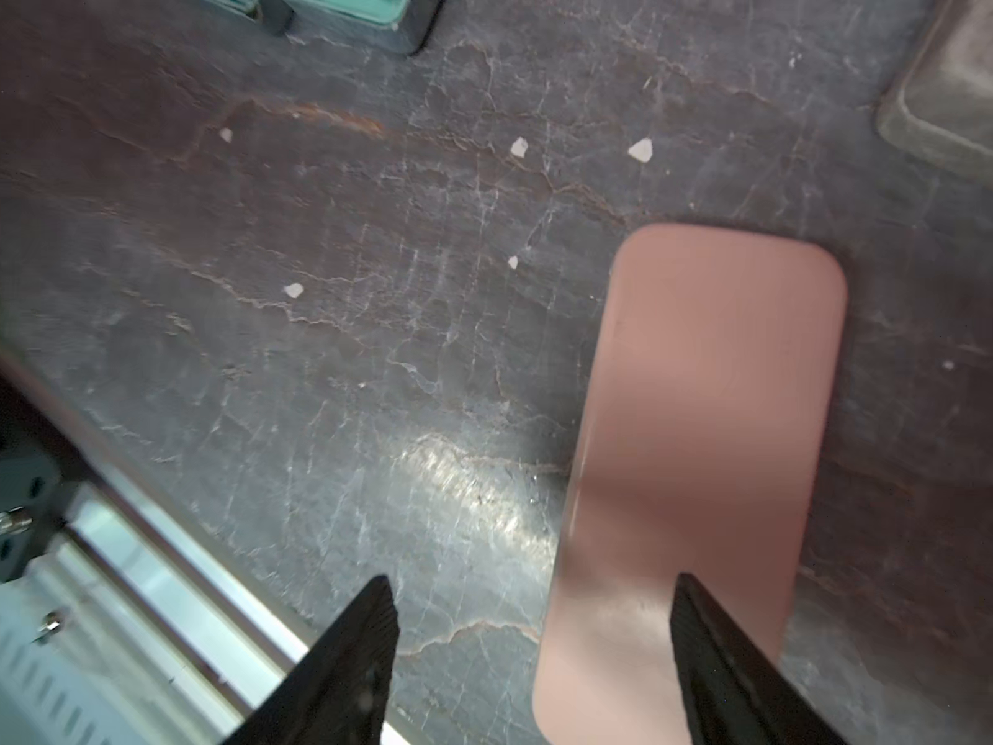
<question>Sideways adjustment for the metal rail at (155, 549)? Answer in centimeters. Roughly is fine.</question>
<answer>Roughly 18 cm left for the metal rail at (155, 549).</answer>
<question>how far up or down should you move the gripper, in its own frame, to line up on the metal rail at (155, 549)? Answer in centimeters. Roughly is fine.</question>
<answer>The TCP, moving up or down in gripper coordinates to center on the metal rail at (155, 549), needs to go 8 cm down.</answer>
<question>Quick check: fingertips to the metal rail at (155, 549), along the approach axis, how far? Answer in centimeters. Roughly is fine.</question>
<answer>Approximately 8 cm.</answer>
